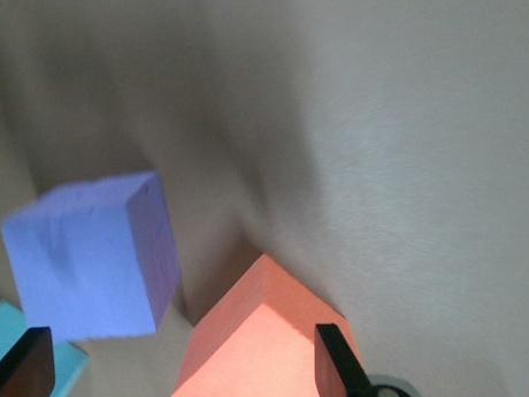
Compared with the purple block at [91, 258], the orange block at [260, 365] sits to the right in the photo.
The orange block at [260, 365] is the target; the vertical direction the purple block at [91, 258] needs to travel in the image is down.
